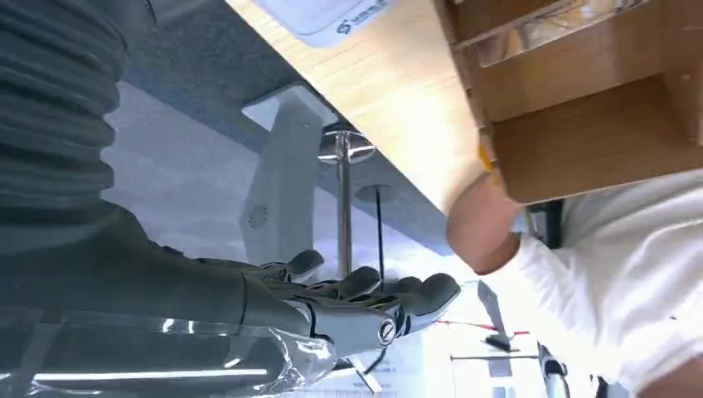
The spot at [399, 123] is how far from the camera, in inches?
15.1 inches
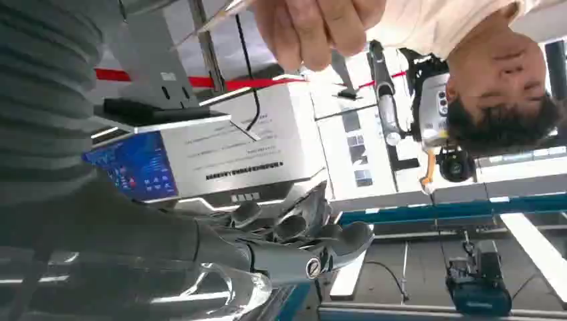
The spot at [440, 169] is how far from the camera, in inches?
67.2 inches
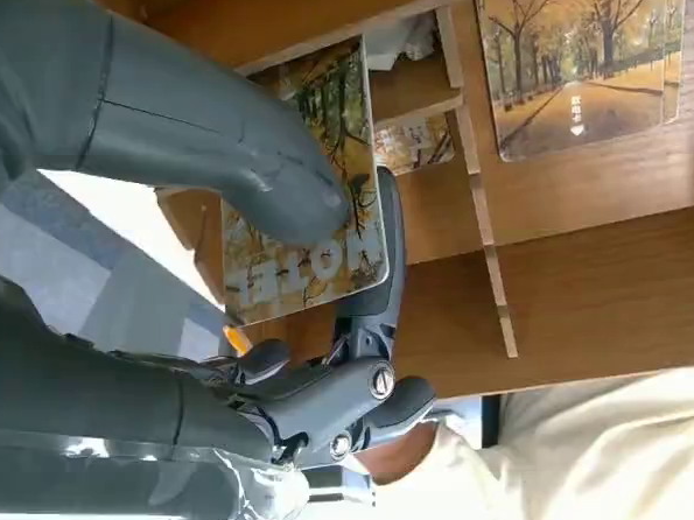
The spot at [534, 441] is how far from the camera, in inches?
26.9 inches
